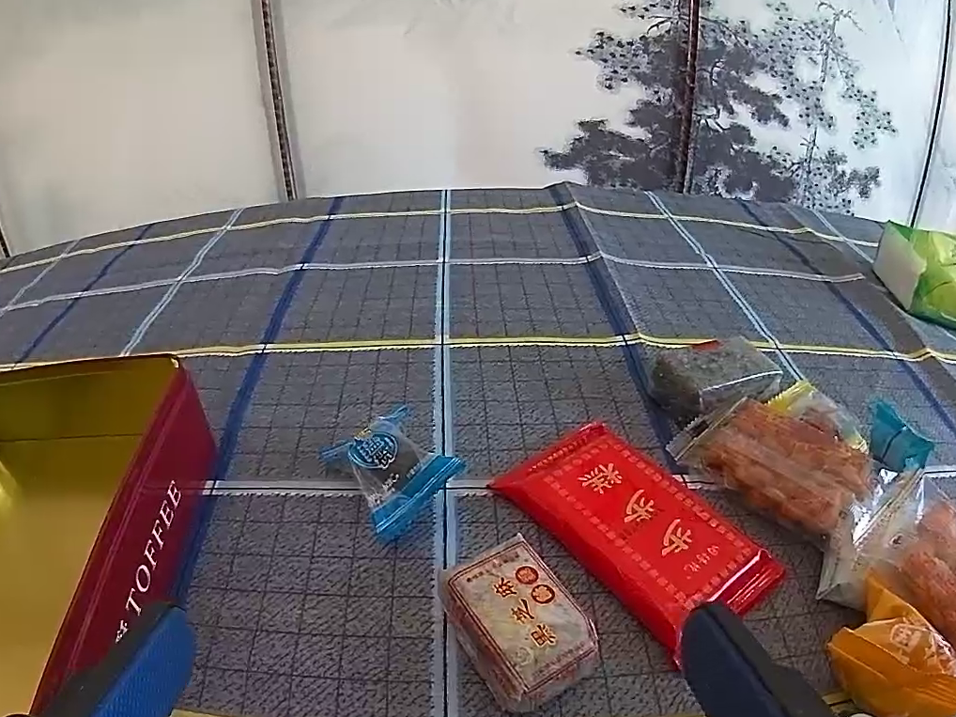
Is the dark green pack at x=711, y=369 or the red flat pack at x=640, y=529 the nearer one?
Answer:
In the comparison between the dark green pack at x=711, y=369 and the red flat pack at x=640, y=529, the closer to the camera is the red flat pack.
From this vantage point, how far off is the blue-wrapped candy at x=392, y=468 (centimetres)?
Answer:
The camera sees the blue-wrapped candy at x=392, y=468 at a depth of 22.7 cm.
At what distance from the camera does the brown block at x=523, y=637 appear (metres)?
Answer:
From the lens, the brown block at x=523, y=637 is about 0.163 m away.
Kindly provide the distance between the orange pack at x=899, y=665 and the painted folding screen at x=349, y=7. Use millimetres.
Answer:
The distance of the orange pack at x=899, y=665 from the painted folding screen at x=349, y=7 is about 726 mm.
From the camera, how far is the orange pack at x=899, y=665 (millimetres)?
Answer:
From the lens, the orange pack at x=899, y=665 is about 127 mm away.
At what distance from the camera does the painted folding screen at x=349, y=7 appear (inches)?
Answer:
The distance from the camera to the painted folding screen at x=349, y=7 is 20.4 in.
